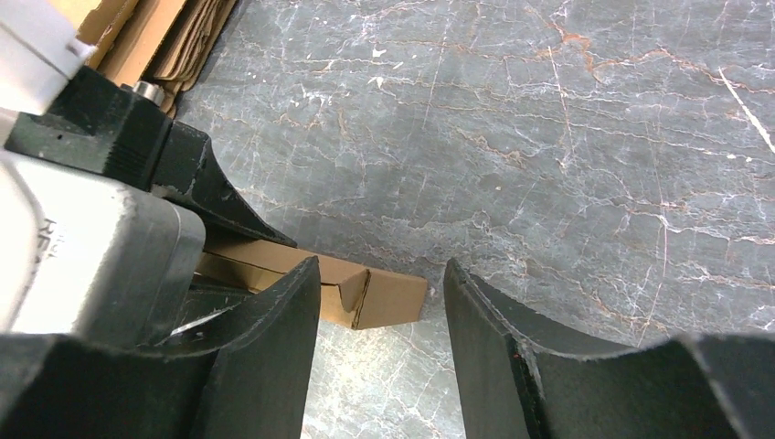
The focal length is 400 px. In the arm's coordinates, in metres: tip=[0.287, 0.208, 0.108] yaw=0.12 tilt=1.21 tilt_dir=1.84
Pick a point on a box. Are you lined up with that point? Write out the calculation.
Box: pixel (372, 297)
Going straight down, the gripper lands at: (443, 292)
Error right in the picture ≈ -0.014 m
Error up in the picture ≈ -0.009 m
Picture right, in the arm's axes = (cos(yaw), sin(yaw)) = (cos(0.12), sin(0.12)) = (0.993, 0.120)
Picture up, in the arm's axes = (-sin(yaw), cos(yaw)) = (-0.120, 0.993)
Move = error right * picture right + error up * picture up = -0.014 * (0.993, 0.120) + (-0.009) * (-0.120, 0.993) = (-0.013, -0.011) m
Target = tip + move = (0.287, 0.208) + (-0.013, -0.011) = (0.274, 0.197) m
Length of the move = sqrt((-0.013)^2 + (-0.011)^2) = 0.017 m
Lined up (within 0.02 m)? 0.017 < 0.02, so yes
